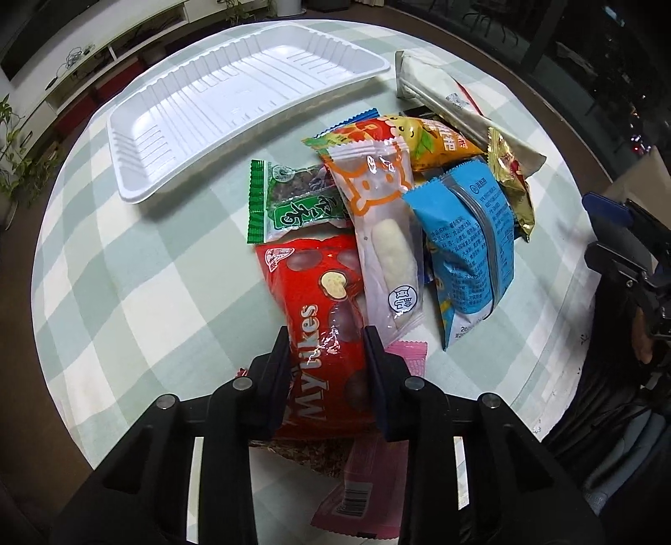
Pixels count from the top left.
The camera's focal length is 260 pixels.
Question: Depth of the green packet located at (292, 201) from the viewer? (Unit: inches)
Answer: 6 in

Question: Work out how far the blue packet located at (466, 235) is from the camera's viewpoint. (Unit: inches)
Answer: 4 in

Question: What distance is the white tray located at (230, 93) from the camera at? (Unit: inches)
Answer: 8 in

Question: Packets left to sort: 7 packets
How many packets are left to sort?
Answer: There are 7 packets left to sort.

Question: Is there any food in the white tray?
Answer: No, it's empty.

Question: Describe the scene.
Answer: A round table with a green-and-white checked cloth holds a pile of colourful snack packets and an empty white plastic tray. Black gripper jaws reach in from the bottom, near a red packet. A cabinet and some plants are visible in the background.

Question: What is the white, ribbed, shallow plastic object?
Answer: Tray

